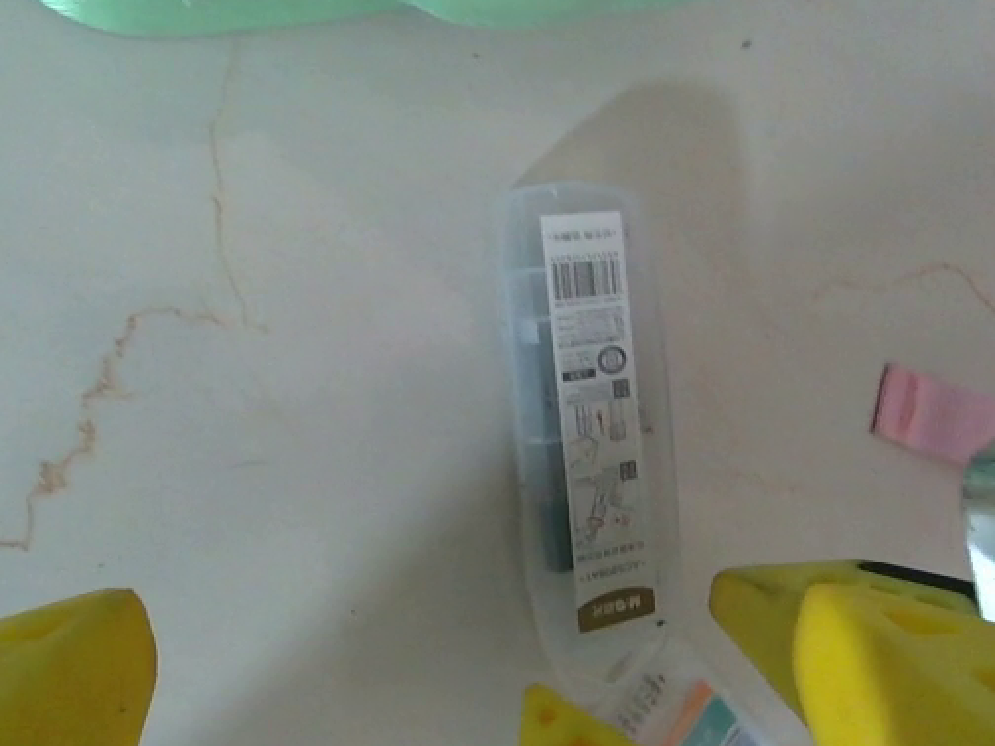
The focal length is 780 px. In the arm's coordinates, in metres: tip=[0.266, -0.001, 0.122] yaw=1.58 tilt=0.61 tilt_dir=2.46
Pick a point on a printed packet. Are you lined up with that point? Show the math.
Printed packet: at (699, 733)
Spot straight below the gripper: (295, 489)
Gap right in the image ≈ 0.123 m
Gap up in the image ≈ -0.085 m
Image right, in the arm's axes = (cos(yaw), sin(yaw)) = (cos(1.58), sin(1.58)) = (-0.009, 1.000)
Image up, in the arm's axes = (-sin(yaw), cos(yaw)) = (-1.000, -0.009)
Move = gap right × image right + gap up × image up = 0.123 × (-0.009, 1.000) + (-0.085) × (-1.000, -0.009) = (0.084, 0.124) m
New position = tip + move = (0.266, -0.001) + (0.084, 0.124) = (0.350, 0.123) m
Distance to move = √(0.084² + 0.124²) = 0.150 m
Lined up (within 0.02 m)? 0.150 ≥ 0.02, so no
